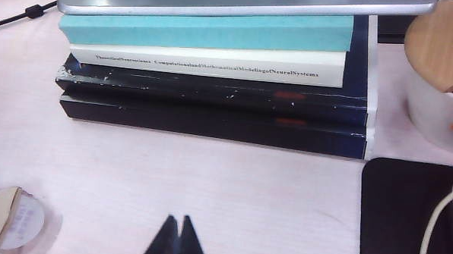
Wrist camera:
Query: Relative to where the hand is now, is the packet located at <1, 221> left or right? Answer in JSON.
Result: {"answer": "left"}
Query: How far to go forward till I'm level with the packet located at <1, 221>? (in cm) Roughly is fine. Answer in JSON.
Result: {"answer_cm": 11}
